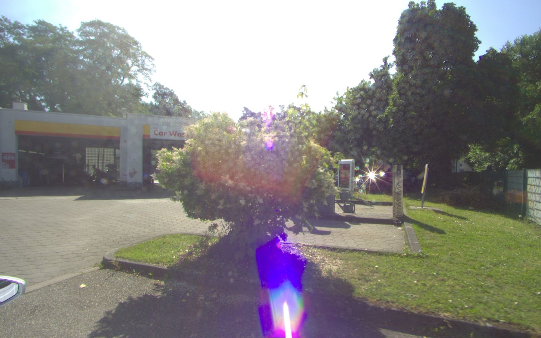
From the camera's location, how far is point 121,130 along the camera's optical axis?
18.7 metres

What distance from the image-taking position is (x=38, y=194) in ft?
43.1

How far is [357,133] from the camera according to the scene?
19.2m

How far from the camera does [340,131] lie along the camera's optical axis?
82.7ft

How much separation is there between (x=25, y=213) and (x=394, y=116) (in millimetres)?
16065

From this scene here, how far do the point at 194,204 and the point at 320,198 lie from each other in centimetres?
184

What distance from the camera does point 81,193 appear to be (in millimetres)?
13796

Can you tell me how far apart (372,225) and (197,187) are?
5178 mm

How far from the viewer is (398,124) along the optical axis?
15.1 m

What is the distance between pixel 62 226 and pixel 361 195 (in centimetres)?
1146

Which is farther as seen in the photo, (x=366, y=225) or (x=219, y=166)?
(x=366, y=225)

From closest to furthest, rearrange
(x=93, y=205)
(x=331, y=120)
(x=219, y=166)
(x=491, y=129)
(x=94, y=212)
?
(x=219, y=166) → (x=94, y=212) → (x=93, y=205) → (x=491, y=129) → (x=331, y=120)

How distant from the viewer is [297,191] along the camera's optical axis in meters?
3.52

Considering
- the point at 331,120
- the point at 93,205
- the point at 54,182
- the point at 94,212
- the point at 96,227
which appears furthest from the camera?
the point at 331,120

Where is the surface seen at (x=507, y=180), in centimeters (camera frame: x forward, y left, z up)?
(1022, -875, -21)

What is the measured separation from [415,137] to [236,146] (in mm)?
13159

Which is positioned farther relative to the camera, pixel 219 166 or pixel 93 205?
pixel 93 205

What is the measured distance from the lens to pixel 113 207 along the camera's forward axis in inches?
397

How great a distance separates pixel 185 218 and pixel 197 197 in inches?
188

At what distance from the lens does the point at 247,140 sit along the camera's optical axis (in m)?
3.80

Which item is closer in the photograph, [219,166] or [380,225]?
[219,166]

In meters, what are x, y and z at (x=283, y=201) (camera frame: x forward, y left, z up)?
(3.55, -0.17, -0.33)

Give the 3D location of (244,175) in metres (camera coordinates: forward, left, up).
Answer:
(3.86, 0.37, -0.02)
